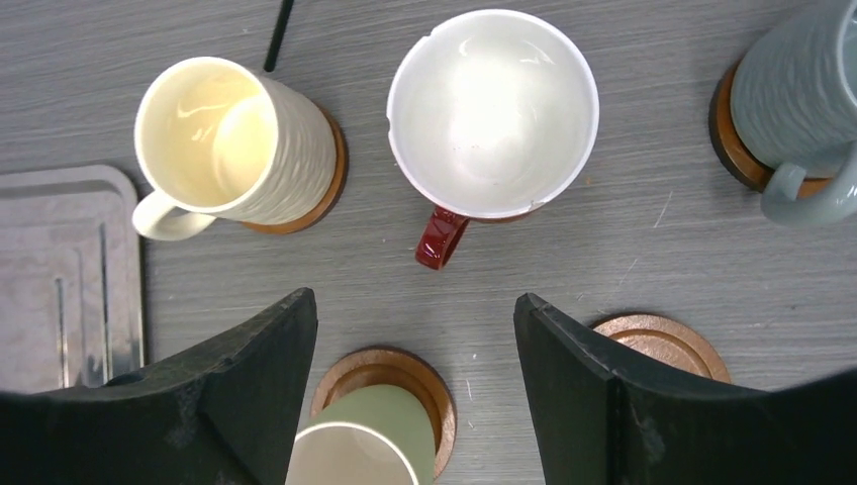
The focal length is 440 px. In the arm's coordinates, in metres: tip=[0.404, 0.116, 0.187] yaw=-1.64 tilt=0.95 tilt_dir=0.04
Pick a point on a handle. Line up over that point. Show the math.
Handle: pixel (448, 224)
Where the gripper would land: (454, 289)
Offset right in the image ≈ 0.003 m
Offset up in the image ≈ 0.037 m
Image right, in the arm's axes = (cos(yaw), sin(yaw)) = (cos(-1.64), sin(-1.64)) = (-0.069, -0.998)
Image up, in the arm's axes = (-sin(yaw), cos(yaw)) = (0.998, -0.069)
Move = offset right · image right + offset up · image up = 0.003 · (-0.069, -0.998) + 0.037 · (0.998, -0.069) = (0.037, -0.006) m
New position = tip + move = (0.404, 0.116) + (0.037, -0.006) = (0.441, 0.110) m
Distance to move = √(0.037² + (-0.006)²) = 0.037 m
Lined up before moving (within 0.02 m)? 0.037 ≥ 0.02, so no
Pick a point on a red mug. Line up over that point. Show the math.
Red mug: pixel (492, 101)
Where the gripper would land: (454, 289)
Offset right in the image ≈ 0.029 m
Offset up in the image ≈ 0.125 m
Image right, in the arm's axes = (cos(yaw), sin(yaw)) = (cos(-1.64), sin(-1.64)) = (-0.069, -0.998)
Image up, in the arm's axes = (-sin(yaw), cos(yaw)) = (0.998, -0.069)
Move = offset right · image right + offset up · image up = 0.029 · (-0.069, -0.998) + 0.125 · (0.998, -0.069) = (0.123, -0.038) m
New position = tip + move = (0.404, 0.116) + (0.123, -0.038) = (0.527, 0.078) m
Distance to move = √(0.123² + (-0.038)²) = 0.129 m
Lined up before moving (within 0.02 m)? 0.129 ≥ 0.02, so no
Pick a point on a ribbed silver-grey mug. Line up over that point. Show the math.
Ribbed silver-grey mug: pixel (792, 108)
Where the gripper would land: (454, 289)
Offset right in the image ≈ 0.188 m
Offset up in the image ≈ 0.098 m
Image right, in the arm's axes = (cos(yaw), sin(yaw)) = (cos(-1.64), sin(-1.64)) = (-0.069, -0.998)
Image up, in the arm's axes = (-sin(yaw), cos(yaw)) = (0.998, -0.069)
Move = offset right · image right + offset up · image up = 0.188 · (-0.069, -0.998) + 0.098 · (0.998, -0.069) = (0.085, -0.194) m
New position = tip + move = (0.404, 0.116) + (0.085, -0.194) = (0.489, -0.078) m
Distance to move = √(0.085² + (-0.194)²) = 0.212 m
Lined up before moving (within 0.02 m)? 0.212 ≥ 0.02, so no
